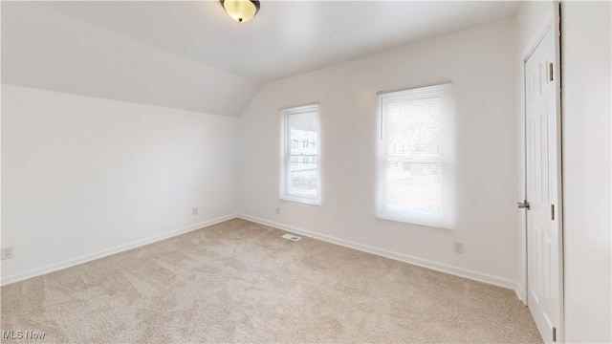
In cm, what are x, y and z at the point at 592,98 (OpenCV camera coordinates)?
(128, -33, 104)

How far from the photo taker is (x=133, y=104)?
11.0 feet

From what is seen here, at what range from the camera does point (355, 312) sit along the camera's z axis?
196cm

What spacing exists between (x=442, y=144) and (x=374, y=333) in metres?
2.02

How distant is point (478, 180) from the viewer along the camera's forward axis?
2.43 m

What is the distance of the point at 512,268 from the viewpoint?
7.48 feet

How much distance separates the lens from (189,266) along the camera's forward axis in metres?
2.79

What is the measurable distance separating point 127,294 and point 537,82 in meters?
3.90

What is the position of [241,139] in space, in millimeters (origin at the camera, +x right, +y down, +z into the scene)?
(-1338, -684, 4809)

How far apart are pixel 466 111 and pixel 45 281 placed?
479 centimetres

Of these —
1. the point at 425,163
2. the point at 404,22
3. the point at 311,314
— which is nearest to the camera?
the point at 311,314

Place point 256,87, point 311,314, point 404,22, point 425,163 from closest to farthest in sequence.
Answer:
point 311,314 < point 404,22 < point 425,163 < point 256,87

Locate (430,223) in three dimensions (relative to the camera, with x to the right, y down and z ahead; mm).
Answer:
(1454, 596, 2703)

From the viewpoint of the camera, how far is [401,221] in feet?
9.51

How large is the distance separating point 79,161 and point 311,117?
315 cm

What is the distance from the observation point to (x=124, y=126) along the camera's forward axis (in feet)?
10.8

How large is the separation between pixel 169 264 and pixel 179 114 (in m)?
2.40

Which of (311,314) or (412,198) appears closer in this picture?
(311,314)

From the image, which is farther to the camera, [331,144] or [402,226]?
[331,144]

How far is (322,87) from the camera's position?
3545 mm

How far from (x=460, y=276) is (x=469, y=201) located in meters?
0.83

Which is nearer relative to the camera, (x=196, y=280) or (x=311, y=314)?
(x=311, y=314)

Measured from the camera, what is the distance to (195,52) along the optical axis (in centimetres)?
296
